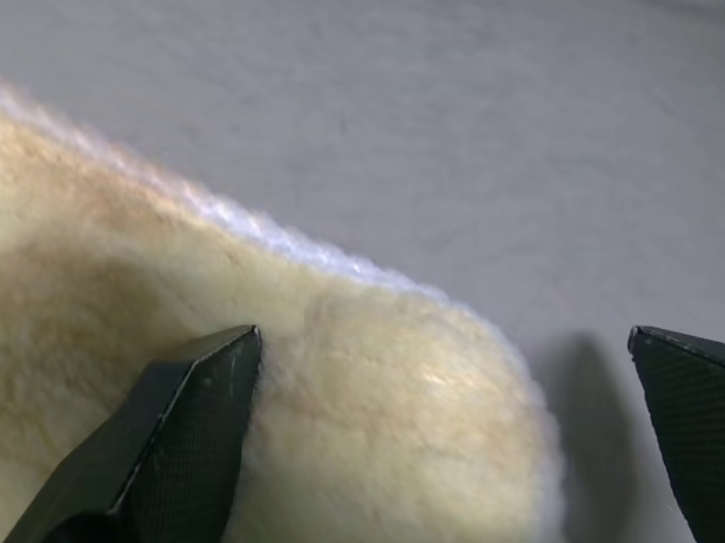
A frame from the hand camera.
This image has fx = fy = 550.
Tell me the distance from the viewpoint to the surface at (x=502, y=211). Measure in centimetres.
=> It's 12.6 cm away.
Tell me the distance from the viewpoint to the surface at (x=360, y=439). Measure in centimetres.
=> It's 8.8 cm away.
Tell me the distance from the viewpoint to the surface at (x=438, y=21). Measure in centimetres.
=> It's 16.9 cm away.
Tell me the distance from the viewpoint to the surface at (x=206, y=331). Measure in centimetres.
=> It's 9.9 cm away.
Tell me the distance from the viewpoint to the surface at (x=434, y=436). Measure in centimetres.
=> It's 8.8 cm away.
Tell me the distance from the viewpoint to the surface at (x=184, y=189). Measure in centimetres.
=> It's 11.1 cm away.
